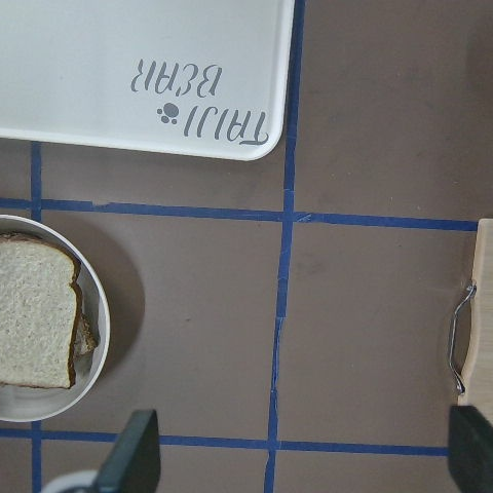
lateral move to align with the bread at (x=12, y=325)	Left by 25.2 centimeters.
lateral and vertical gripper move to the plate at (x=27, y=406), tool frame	Left by 25.0 centimeters and down by 13.0 centimeters.
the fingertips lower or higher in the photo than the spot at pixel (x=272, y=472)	Higher.
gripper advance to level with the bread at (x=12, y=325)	28.9 centimeters.
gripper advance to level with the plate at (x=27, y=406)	30.3 centimeters.
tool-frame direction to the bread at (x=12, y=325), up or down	Down.
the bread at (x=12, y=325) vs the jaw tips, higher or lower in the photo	Higher.
